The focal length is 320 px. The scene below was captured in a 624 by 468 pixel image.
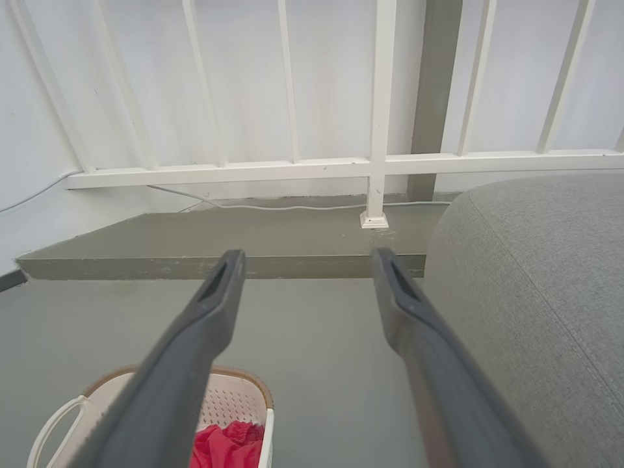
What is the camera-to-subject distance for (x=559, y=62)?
0.721 metres

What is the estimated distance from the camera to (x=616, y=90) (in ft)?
2.395

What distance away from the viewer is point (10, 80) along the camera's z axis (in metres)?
0.693

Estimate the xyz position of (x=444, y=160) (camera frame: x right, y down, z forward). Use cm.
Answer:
(31.7, -17.7, 78.4)

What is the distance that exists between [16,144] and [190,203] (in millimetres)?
477

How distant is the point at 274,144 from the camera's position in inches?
39.16

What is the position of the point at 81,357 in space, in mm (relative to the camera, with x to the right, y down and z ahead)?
(-493, 265, 651)

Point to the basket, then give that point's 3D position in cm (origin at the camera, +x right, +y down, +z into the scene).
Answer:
(235,397), at (-11.5, 24.7, 47.6)

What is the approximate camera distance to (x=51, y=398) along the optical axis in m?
0.578

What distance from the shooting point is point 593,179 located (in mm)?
454

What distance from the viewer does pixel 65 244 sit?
897 mm

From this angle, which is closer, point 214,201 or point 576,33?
point 576,33

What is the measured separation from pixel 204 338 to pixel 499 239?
16.50 inches

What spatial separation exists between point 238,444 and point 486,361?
12.92 inches

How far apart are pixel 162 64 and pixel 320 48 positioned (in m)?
0.449

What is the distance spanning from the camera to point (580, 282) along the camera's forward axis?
1.013ft

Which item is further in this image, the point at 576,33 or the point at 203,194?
the point at 203,194

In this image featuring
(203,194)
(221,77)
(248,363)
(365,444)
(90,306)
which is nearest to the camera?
(365,444)
